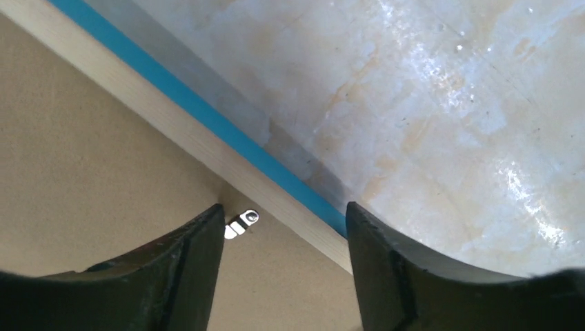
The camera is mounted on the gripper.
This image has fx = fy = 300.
From the viewpoint of this photo, point (314, 234) is 14.6 centimeters away.
Between point (528, 270) and point (41, 301), the lens is nearest to point (41, 301).
Behind point (141, 29), at a greater camera distance, sits point (279, 223), by 3.5 centimeters.
The distance from the camera to point (432, 93) is 13.1 centimeters.
Point (109, 244) is at a depth of 16.4 centimeters.
A string stretched from point (279, 223) to point (41, 301) would measure 11.9 centimeters.
